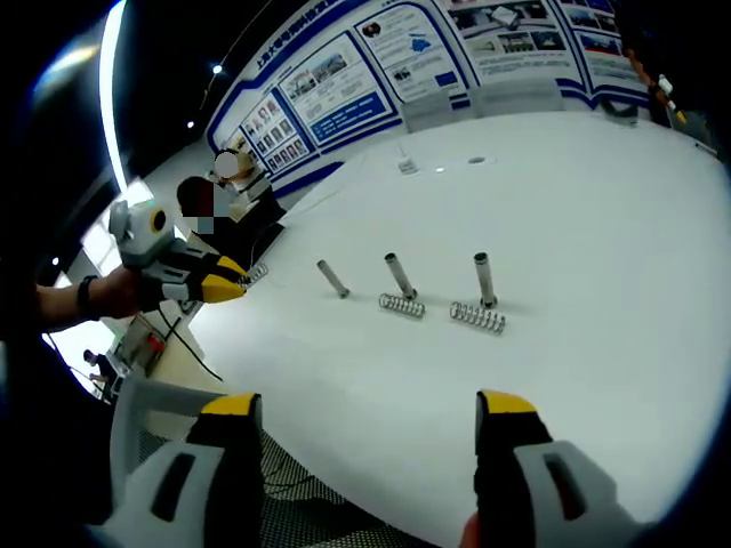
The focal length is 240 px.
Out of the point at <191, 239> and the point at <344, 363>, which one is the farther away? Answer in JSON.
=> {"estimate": "point at <191, 239>"}
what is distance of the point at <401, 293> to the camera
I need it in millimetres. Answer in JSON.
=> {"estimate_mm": 272}
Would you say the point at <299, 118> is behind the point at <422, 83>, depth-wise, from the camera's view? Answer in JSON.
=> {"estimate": true}
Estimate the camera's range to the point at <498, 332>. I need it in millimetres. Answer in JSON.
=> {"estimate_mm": 182}
